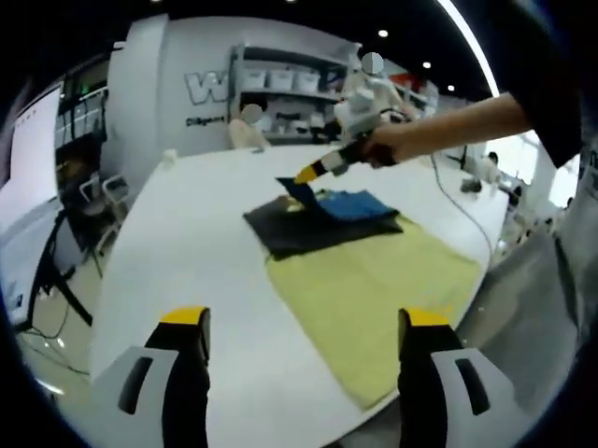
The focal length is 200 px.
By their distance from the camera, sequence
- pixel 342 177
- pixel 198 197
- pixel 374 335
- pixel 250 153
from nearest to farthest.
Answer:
pixel 374 335
pixel 198 197
pixel 342 177
pixel 250 153

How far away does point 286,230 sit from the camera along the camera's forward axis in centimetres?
37.0

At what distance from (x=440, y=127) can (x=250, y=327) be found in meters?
0.384

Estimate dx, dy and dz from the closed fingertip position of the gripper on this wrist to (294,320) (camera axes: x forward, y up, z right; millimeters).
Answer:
(91, -63, -8)

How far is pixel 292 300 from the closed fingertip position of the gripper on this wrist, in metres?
0.125

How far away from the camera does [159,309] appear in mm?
195

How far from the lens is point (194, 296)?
226 millimetres

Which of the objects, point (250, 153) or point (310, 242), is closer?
point (310, 242)

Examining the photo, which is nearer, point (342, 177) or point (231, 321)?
point (231, 321)

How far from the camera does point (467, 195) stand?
0.739 metres

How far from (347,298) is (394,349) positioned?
9.5 cm

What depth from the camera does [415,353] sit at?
2.40 inches

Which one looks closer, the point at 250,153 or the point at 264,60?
the point at 250,153

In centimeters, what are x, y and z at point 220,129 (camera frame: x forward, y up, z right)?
(231.7, 129.7, -112.5)

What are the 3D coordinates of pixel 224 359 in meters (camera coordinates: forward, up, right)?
(0.161, -0.142, -0.083)

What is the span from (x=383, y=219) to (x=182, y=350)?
0.440m

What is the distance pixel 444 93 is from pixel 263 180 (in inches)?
230.37

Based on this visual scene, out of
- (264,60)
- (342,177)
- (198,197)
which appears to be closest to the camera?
(198,197)

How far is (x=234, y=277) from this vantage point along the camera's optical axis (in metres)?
0.266

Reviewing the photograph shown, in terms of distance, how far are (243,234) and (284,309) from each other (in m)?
0.177

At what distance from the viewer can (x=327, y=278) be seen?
27.5 centimetres

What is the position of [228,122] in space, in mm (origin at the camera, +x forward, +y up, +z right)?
(2326, 1394, -1029)

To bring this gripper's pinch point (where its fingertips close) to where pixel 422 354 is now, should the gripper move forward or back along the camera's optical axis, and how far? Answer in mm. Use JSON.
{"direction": "back", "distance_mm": 67}

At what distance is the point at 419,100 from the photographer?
3.258 m

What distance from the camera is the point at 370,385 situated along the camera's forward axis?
0.142 metres

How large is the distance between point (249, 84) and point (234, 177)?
1.864 metres

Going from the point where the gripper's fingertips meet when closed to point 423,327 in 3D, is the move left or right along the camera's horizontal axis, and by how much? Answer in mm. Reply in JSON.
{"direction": "right", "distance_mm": 63}
